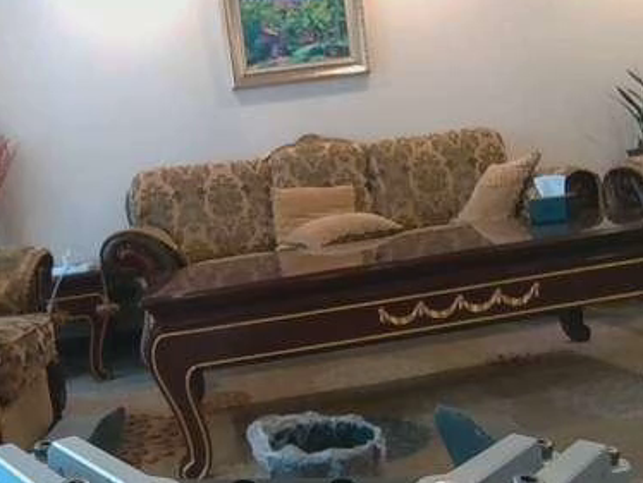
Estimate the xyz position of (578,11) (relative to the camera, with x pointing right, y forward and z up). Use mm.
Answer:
(1512, 4255, 1366)

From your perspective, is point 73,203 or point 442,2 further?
point 442,2

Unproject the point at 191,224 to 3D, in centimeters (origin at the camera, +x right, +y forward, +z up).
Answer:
(-68.3, 350.7, 8.9)

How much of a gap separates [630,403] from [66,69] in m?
3.166

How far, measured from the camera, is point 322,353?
290.2 centimetres

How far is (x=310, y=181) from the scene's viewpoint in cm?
366.8

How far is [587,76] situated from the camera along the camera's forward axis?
4.276 metres

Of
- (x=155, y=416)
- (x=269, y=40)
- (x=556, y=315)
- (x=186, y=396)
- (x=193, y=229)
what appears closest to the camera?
(x=186, y=396)

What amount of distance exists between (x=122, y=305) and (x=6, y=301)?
3.069ft

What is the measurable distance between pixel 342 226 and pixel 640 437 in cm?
160.0

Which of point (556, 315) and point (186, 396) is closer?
point (186, 396)

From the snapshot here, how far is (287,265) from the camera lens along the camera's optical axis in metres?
2.012

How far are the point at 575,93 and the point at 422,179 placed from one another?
1.232 meters

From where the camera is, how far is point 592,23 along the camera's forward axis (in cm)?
427.4

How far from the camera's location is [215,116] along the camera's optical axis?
12.617 ft

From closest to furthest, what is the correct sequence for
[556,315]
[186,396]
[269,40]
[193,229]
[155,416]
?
1. [186,396]
2. [155,416]
3. [556,315]
4. [193,229]
5. [269,40]

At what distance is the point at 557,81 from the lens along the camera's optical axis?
4242 millimetres

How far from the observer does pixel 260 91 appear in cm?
389.5

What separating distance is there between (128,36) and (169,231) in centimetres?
115.9

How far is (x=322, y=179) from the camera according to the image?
3.681m

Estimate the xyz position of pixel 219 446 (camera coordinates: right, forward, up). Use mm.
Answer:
(-312, 2023, -625)

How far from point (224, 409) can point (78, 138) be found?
203.8cm

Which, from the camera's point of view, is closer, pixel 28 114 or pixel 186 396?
pixel 186 396
